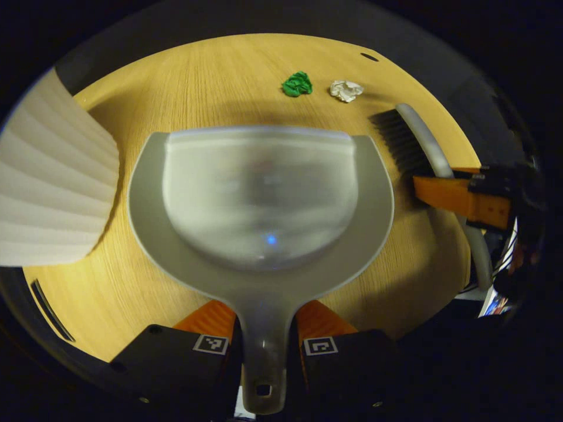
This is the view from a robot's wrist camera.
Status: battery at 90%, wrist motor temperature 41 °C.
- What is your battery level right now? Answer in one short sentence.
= My battery is at 90%.
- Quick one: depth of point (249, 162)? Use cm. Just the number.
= 16.2
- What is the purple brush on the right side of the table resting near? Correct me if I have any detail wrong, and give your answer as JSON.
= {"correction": "The brush is not purple; it is grey with dark bristles.", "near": "a crumpled white ball"}
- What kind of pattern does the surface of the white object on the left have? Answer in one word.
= Ridged
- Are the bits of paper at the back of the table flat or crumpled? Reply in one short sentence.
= They are crumpled into small balls.
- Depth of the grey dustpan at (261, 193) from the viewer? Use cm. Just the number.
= 16.0
